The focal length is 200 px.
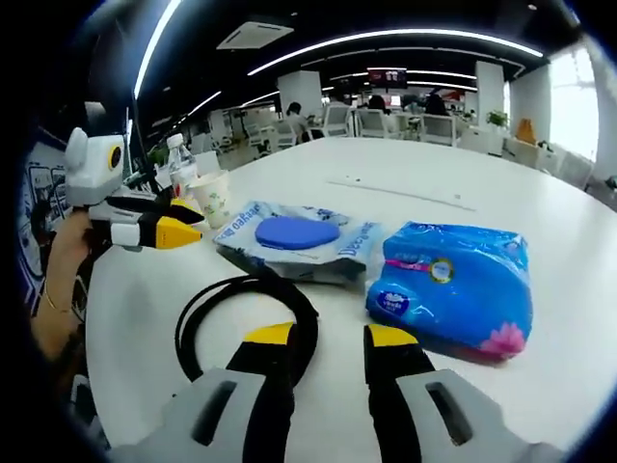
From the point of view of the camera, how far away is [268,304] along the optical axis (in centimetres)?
17.8

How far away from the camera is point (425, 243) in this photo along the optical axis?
131 mm

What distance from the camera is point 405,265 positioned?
139mm

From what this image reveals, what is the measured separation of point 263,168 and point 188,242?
50.0 centimetres

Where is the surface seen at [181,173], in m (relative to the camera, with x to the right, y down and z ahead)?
(-0.254, -0.109, 0.277)

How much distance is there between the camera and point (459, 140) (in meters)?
1.896

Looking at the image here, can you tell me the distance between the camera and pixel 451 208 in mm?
280

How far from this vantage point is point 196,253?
0.260 metres

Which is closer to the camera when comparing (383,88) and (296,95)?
(383,88)

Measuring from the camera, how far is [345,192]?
36.4 cm

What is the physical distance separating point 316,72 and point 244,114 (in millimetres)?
2046

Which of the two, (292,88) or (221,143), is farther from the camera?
(221,143)

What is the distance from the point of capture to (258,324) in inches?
6.31

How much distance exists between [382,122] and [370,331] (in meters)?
2.512

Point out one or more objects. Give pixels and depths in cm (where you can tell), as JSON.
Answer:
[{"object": "blue lid", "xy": [289, 236], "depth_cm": 22.9}, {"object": "paper cup", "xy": [212, 198], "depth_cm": 27.8}, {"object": "blue tissue pack", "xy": [458, 285], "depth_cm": 11.4}, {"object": "clear plastic bottle", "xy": [176, 160]}]

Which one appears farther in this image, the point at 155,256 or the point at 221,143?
the point at 221,143

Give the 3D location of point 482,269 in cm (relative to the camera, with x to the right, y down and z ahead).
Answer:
(10.2, 2.3, 10.5)

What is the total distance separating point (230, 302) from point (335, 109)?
2.811 metres
